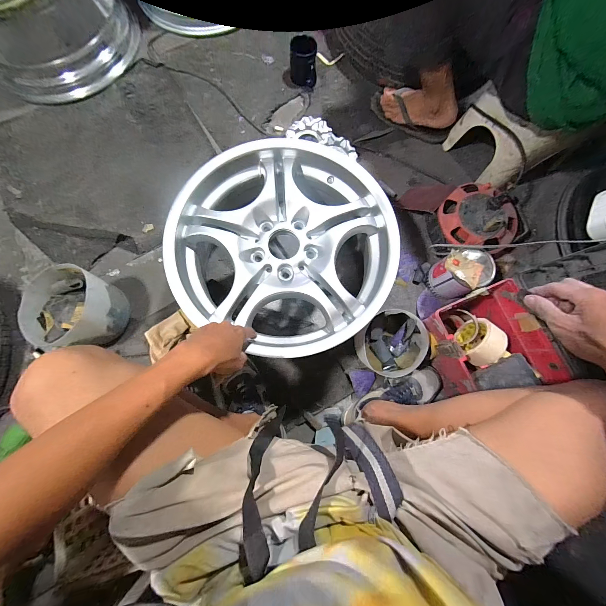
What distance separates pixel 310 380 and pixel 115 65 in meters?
1.144

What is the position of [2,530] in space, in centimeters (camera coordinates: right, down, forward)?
(-21.8, 16.5, 19.7)

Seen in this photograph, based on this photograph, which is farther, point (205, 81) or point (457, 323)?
point (205, 81)

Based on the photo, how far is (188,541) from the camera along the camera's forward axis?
1.017 feet

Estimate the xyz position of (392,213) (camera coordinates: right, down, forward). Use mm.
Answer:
(181, -182, 551)

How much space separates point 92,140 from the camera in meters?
0.823

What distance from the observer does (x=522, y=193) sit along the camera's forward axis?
30.98 inches

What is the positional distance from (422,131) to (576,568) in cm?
100.3

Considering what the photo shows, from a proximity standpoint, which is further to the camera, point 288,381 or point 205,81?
point 205,81

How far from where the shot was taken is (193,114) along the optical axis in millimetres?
820

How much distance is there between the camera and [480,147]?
808mm

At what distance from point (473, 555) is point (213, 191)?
2.351 ft

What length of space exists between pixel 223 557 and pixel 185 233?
0.521 metres

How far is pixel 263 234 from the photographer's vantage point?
57.0 cm

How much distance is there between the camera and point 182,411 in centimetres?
38.9

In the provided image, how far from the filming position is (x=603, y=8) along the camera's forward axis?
1.302 ft

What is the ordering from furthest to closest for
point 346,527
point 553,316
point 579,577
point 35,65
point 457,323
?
point 35,65, point 457,323, point 579,577, point 553,316, point 346,527

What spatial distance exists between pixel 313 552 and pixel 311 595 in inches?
1.91

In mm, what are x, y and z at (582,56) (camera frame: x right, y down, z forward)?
(458, -403, 445)

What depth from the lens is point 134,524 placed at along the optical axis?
0.296 metres

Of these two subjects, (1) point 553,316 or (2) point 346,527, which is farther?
(1) point 553,316

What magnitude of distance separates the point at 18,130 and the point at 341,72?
3.335ft

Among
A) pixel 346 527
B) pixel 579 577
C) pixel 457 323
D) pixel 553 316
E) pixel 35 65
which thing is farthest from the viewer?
pixel 35 65
